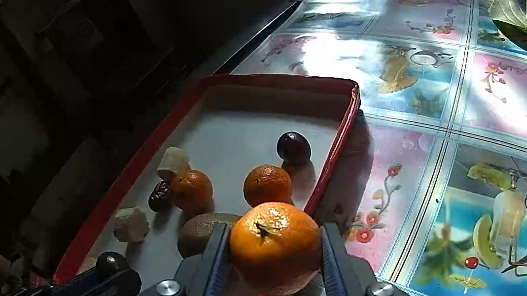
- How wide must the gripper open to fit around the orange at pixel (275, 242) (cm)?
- It's about 3.5 centimeters across.
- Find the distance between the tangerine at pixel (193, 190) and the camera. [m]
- Roughly 0.238 meters.
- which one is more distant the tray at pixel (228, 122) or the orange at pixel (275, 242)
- The tray.
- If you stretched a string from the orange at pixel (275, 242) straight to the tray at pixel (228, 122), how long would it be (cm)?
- Just about 23.7 centimeters.
